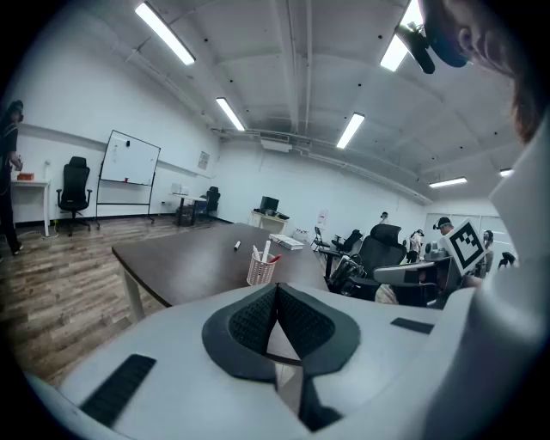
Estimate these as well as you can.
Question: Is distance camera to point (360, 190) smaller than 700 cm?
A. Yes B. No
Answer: A. Yes

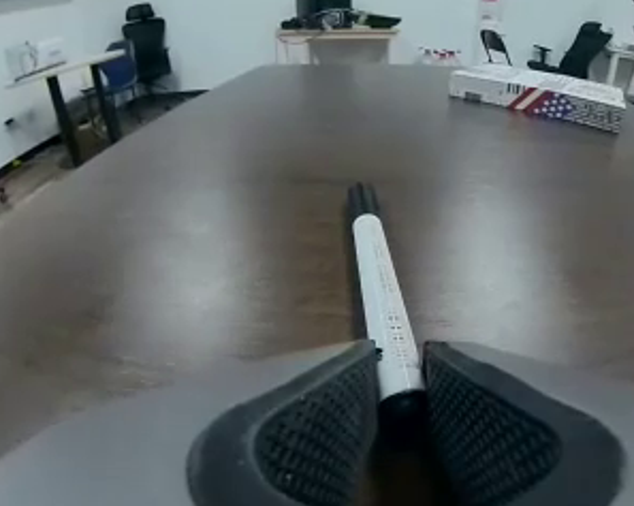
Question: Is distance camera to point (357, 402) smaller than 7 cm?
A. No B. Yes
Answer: A. No

